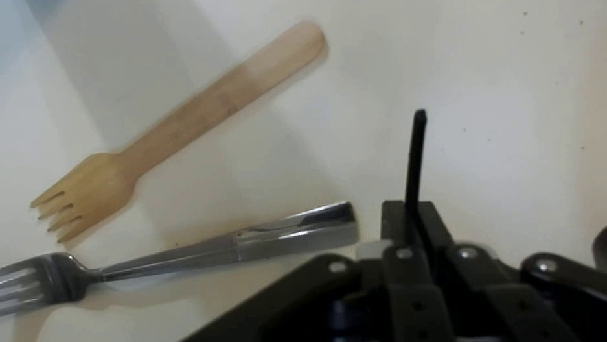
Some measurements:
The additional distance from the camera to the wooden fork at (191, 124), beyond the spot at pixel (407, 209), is 5 centimeters.
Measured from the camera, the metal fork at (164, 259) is 22 centimeters away.
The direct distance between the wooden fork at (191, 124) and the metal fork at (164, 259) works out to 6 centimeters.
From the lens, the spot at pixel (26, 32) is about 22 centimeters away.
